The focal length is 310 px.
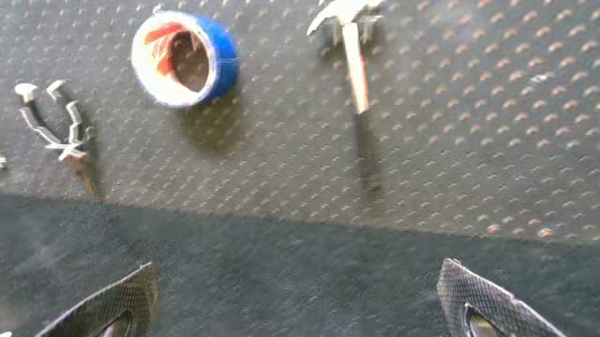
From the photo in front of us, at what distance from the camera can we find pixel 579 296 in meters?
0.271

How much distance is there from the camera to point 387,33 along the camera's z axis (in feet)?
0.970

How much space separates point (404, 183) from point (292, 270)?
0.522ft

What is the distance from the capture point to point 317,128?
14.00 inches

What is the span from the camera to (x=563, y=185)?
31.2 centimetres

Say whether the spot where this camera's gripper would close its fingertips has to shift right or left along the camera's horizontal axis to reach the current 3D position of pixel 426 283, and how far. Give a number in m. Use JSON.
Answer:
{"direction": "right", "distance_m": 0.123}

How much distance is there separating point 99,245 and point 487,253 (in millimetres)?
446

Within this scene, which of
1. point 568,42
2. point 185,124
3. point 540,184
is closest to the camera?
point 568,42

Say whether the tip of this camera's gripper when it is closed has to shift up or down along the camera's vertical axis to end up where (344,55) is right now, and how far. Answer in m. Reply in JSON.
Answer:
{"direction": "up", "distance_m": 0.150}

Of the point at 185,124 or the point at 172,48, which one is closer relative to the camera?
the point at 172,48

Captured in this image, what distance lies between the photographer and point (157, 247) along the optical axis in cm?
36.1

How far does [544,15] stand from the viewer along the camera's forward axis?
262 mm

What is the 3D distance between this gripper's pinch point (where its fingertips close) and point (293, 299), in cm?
20.4

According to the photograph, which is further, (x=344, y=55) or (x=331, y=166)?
(x=331, y=166)

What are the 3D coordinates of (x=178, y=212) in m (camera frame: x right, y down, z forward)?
(-0.168, 0.058, 0.429)

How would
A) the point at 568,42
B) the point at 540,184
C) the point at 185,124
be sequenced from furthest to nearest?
1. the point at 185,124
2. the point at 540,184
3. the point at 568,42

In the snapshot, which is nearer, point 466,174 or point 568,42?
point 568,42

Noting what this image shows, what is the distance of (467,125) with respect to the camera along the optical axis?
0.311m

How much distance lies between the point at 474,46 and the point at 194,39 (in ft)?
0.942

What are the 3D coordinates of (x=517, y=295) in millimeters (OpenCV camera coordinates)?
(198, 112, 276)

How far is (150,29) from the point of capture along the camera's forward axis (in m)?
0.303

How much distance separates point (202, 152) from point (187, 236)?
0.111 meters

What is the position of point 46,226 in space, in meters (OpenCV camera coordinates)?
(-0.343, 0.075, 0.415)

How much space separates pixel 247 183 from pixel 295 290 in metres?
0.169

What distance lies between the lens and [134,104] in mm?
400

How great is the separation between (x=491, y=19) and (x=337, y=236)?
10.42 inches

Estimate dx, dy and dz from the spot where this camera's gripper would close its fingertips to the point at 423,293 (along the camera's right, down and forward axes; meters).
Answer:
(0.115, 0.083, 0.183)
